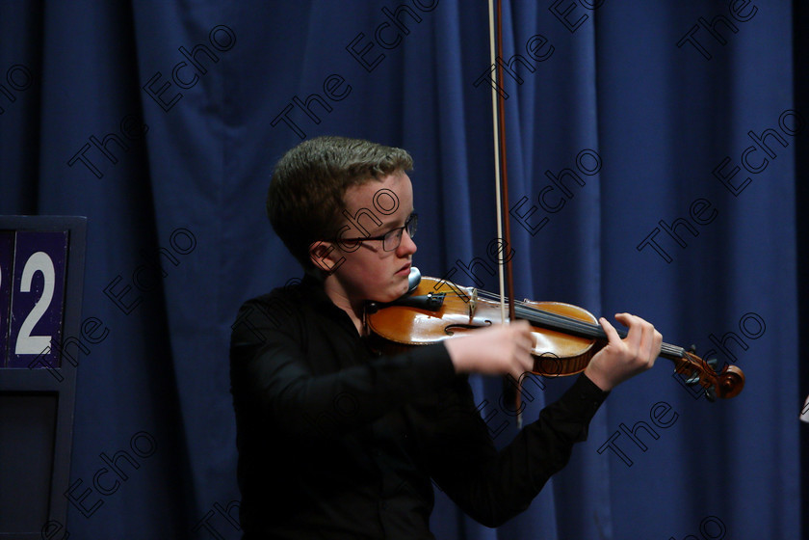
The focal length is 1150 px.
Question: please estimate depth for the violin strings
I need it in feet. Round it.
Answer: It's 5 feet away.

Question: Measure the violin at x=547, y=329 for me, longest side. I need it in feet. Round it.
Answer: It comes to about 2 feet.

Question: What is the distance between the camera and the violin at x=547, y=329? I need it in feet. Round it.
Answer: That's 5 feet.

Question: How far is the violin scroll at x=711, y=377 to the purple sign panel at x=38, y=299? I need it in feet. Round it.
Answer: I get 3 feet.

